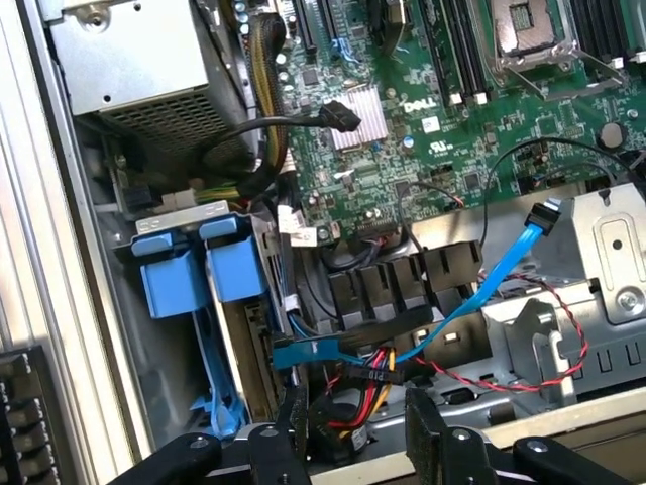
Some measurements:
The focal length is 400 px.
Q1. Find out if point (492, 47) is farther than 16 cm from the camera
A1. yes

Q2. Which one is less deep in the scene, point (237, 323) or point (475, 100)? Answer in a sentence.
A2. Checking point (237, 323) against point (475, 100), the one with less depth is point (237, 323).

Q3. At what distance from the camera does point (398, 250) appear (centimetres)? Answer in a sentence.
A3. The depth of point (398, 250) is 34.3 cm.

Q4. So how far away from us is point (339, 279) in this picture (centimetres)? Answer in a sentence.
A4. The distance between the lens and point (339, 279) is 25.5 cm.

Q5. Is point (157, 62) farther from the camera than point (116, 414), or is it the other way around? Answer in a sentence.
A5. Comparing point (116, 414) and point (157, 62), the more distant object is point (116, 414).

Q6. Tell me how far it is between point (339, 279) and point (492, 47). Answer in centimetres. Answer in a sentence.
A6. distance from point (339, 279) to point (492, 47) is roughly 24.0 cm

